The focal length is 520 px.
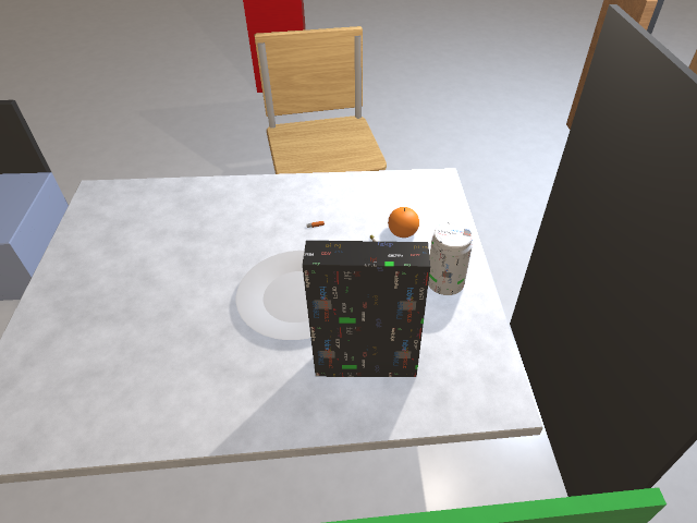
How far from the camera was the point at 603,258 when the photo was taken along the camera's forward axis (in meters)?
1.30

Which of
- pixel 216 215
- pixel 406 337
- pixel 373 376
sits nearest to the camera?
pixel 406 337

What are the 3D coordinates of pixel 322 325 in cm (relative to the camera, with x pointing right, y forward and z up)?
(-4.4, 91.6, -11.0)

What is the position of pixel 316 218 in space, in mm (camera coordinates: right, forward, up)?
(-82, 1368, 111)

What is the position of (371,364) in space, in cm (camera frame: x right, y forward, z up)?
(4.5, 99.5, -19.5)

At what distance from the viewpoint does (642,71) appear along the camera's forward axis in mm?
1096

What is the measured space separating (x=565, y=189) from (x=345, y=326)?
3.059ft

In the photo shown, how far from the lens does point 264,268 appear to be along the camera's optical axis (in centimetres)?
122.4

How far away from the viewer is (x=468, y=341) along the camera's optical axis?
1.08 m

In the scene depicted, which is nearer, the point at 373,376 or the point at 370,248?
the point at 370,248

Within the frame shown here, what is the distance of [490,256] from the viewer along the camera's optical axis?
2363 mm

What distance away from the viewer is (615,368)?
1.27 metres

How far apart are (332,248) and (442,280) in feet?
1.25

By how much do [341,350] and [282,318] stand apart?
212mm

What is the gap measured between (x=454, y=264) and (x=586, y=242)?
1.723 feet

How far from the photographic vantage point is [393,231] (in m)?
1.28

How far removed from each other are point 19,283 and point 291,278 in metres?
1.51

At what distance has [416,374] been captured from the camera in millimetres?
1014

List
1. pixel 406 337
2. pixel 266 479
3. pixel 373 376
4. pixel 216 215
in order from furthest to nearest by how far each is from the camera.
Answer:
pixel 266 479 → pixel 216 215 → pixel 373 376 → pixel 406 337

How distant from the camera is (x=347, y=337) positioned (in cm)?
93.7

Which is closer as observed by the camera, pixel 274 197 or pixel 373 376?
pixel 373 376

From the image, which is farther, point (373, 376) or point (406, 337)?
point (373, 376)

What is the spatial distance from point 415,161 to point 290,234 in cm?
173.5
